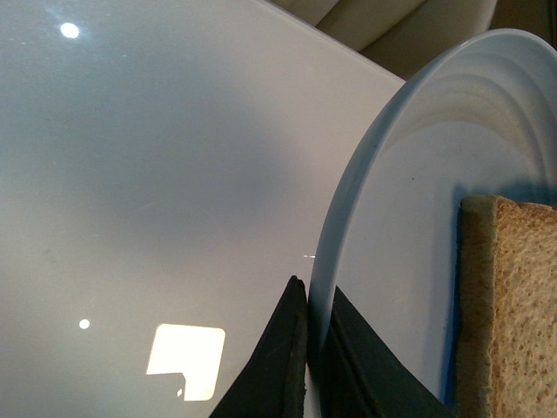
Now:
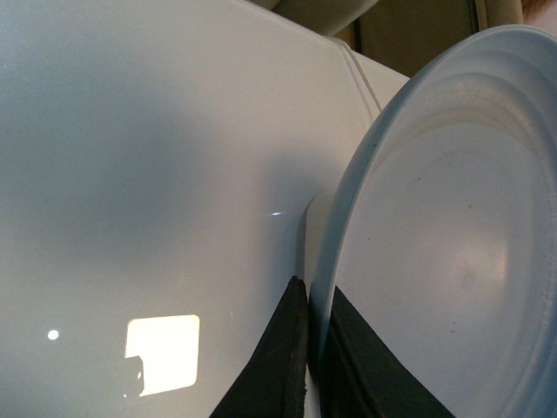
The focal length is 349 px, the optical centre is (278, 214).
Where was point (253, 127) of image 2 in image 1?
[334, 172]
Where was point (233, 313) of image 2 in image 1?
hidden
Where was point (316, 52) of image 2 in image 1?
hidden
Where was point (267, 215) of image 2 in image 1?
hidden
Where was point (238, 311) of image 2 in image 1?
hidden
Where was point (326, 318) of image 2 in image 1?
on the gripper
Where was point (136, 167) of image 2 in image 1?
[225, 203]
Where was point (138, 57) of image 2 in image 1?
[239, 97]
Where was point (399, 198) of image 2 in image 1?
moved
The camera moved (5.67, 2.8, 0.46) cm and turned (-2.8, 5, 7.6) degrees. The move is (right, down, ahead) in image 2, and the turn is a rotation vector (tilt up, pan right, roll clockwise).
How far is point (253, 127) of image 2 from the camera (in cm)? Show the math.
In image 1: (334, 172)
Lens distortion: small
Corrected for the turn = (334, 172) rotated by (2.8, -5, -7.6) degrees = (296, 150)
Shift in x = 296 - 253 = 43 px
Pixels from centre = 296 - 278 = 18 px
Depth = (focal length · move right - pixels from centre · move ahead) / shift = (349 · 5.67 - 18 · 0.46) / 43 = (1978.83 - 8.28) / 43 = 1970.55 / 43 = 45.8 cm
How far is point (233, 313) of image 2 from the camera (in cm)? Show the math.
In image 1: hidden, so can't triangulate
Depth ≈ 39.9 cm
